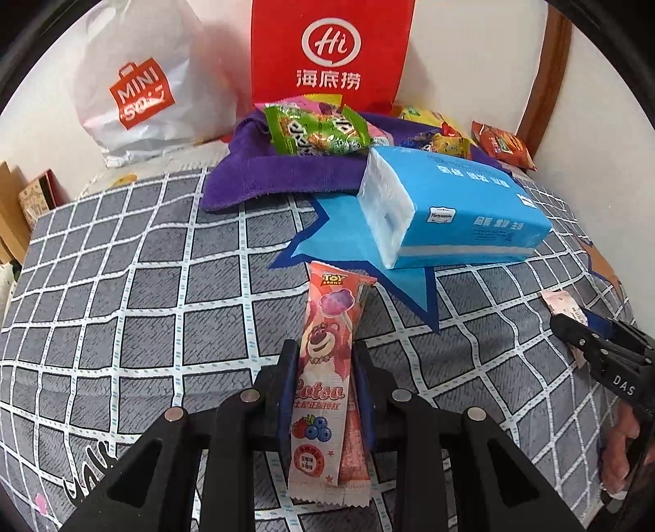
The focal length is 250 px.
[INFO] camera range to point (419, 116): 351 mm
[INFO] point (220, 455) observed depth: 51 mm
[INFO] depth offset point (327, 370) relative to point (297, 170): -80 mm
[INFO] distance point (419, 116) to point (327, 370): 453 mm
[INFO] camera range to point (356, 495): 69 mm
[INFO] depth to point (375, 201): 174 mm
